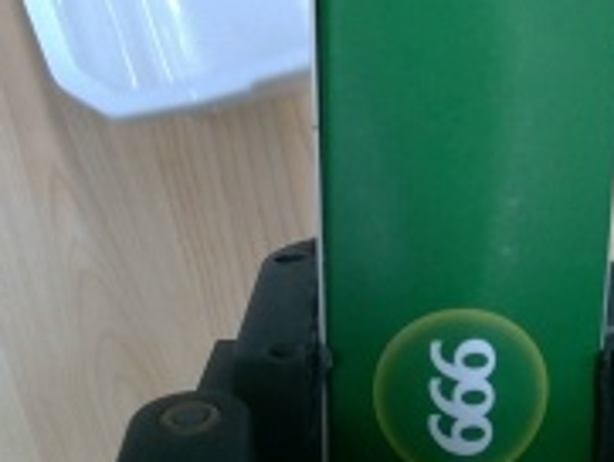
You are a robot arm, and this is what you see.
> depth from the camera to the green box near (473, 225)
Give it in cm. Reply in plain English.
The distance from the camera to the green box near (473, 225) is 7.2 centimeters.
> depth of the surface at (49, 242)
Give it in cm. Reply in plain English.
The distance from the camera to the surface at (49, 242) is 34.3 centimeters.
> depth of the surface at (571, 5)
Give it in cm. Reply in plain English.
The distance from the camera to the surface at (571, 5) is 6.8 centimeters.
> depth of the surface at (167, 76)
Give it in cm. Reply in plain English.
The distance from the camera to the surface at (167, 76) is 33.7 centimeters.
